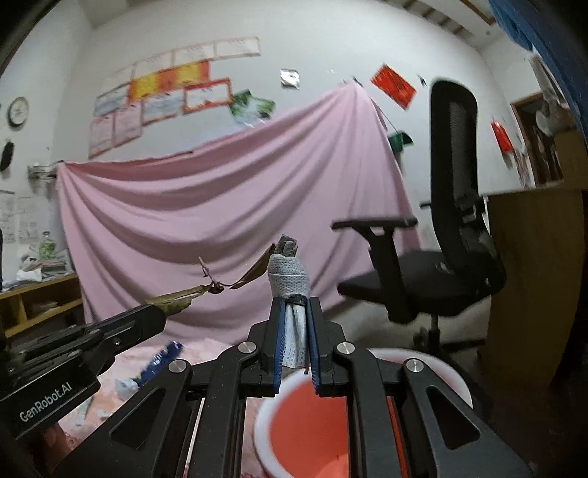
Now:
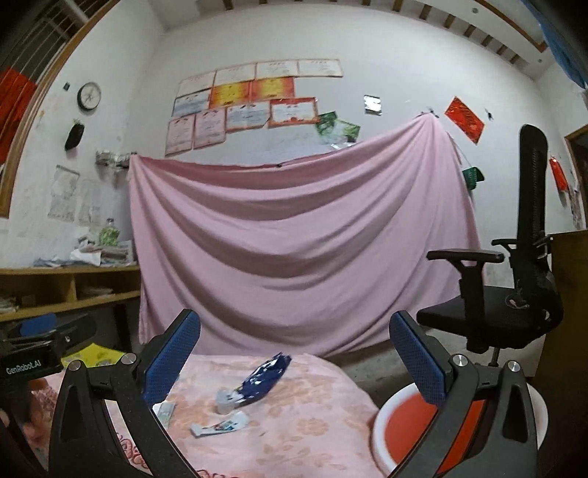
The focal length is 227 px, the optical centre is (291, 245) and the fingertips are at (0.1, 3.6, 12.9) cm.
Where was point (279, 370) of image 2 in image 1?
[172, 358]
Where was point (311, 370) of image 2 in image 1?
[202, 356]
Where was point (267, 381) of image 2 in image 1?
[160, 369]
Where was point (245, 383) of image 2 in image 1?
[143, 372]
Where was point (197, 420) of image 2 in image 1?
[106, 408]
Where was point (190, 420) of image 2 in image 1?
[101, 407]
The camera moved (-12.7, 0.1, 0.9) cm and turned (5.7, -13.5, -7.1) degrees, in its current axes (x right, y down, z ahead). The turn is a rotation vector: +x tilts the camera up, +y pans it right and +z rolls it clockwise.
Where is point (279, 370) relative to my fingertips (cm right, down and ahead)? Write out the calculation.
In image 1: (172, 358)
Lens distortion: too large to triangulate
Depth ~ 30.8 cm
Right of the camera ~ -1.8 cm
Down from the camera ~ 19.2 cm
From the fingertips = (right, down, depth) - fingertips = (-1.8, 19.2, 30.8) - (0.1, 3.6, 12.9) = (-1.9, 15.6, 17.9) cm
Between the fingers? no
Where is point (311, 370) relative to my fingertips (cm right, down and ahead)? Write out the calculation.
In image 1: (202, 356)
Lens distortion: too large to triangulate
Depth ~ 32.5 cm
Right of the camera ~ 3.3 cm
Down from the camera ~ 20.3 cm
From the fingertips = (right, down, depth) - fingertips = (3.3, 20.3, 32.5) - (0.1, 3.6, 12.9) = (3.2, 16.7, 19.6) cm
Between the fingers? no
